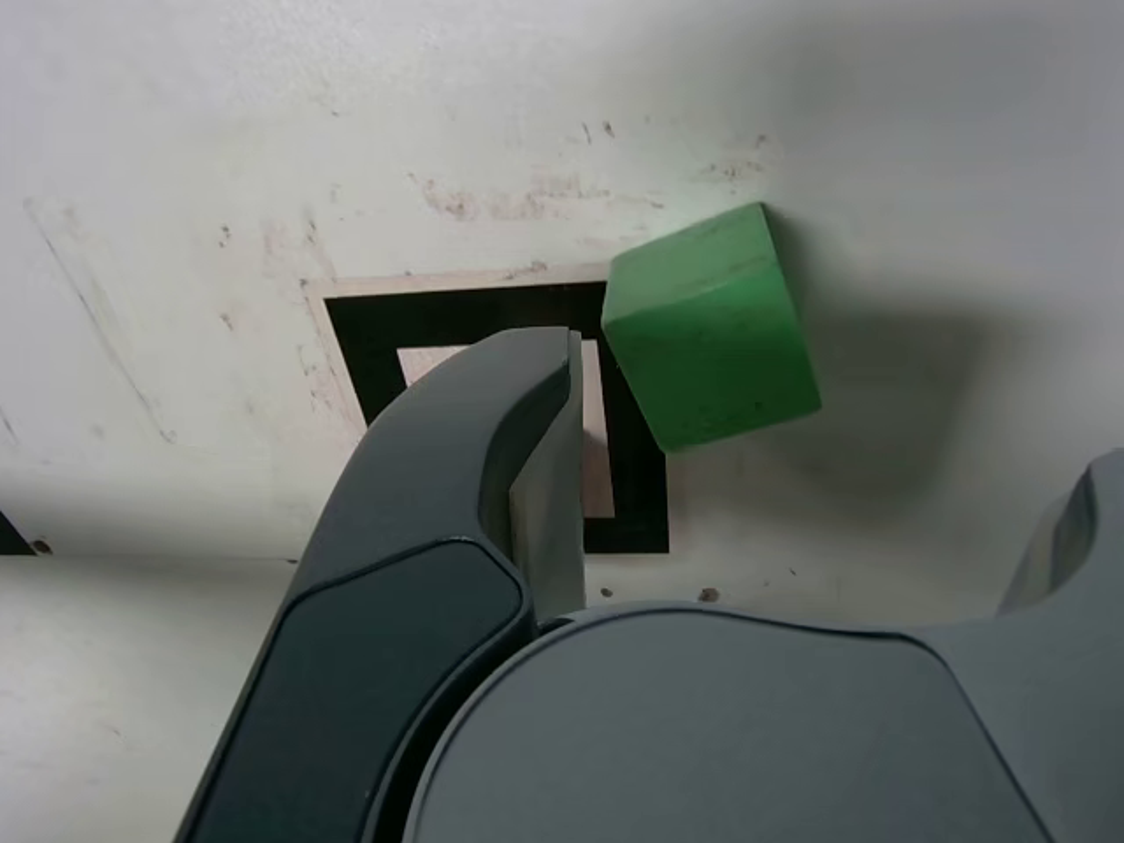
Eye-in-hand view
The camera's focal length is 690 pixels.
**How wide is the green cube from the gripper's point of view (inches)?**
1.6

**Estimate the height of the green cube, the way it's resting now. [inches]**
1.5

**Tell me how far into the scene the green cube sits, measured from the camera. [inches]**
5.9

